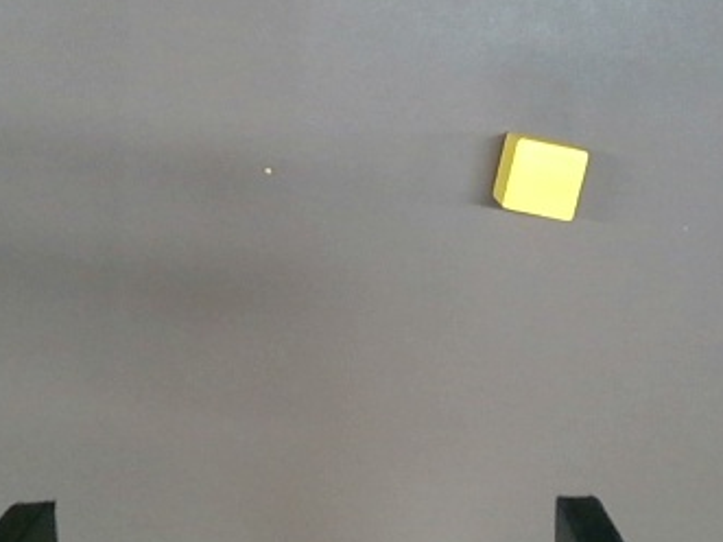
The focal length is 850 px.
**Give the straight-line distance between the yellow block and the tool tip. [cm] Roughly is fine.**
44cm.

